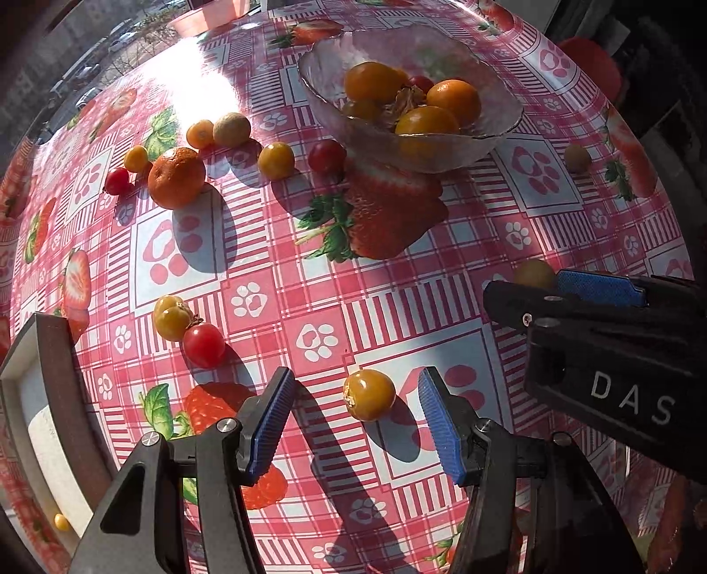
Of point (146, 182) and point (298, 380), the one in front from the camera's view is point (298, 380).
As far as I can tell, point (148, 379) is twelve centimetres from the camera.
The distance of point (148, 379) from point (418, 80) is about twenty-six centimetres.
